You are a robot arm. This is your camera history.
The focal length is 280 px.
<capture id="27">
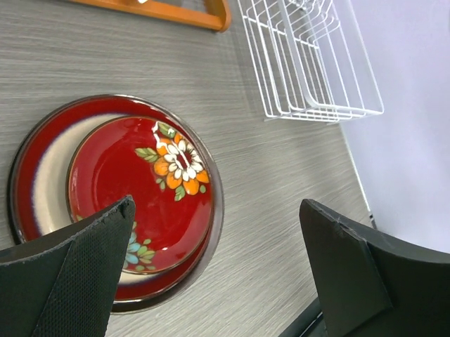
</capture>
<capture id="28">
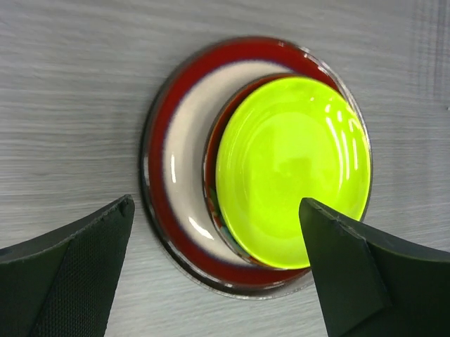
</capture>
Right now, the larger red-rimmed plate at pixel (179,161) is 7 cm from the gripper tips.
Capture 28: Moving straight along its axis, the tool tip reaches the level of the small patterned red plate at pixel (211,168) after 4 cm.
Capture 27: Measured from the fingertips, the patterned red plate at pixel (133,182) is 16 cm away.
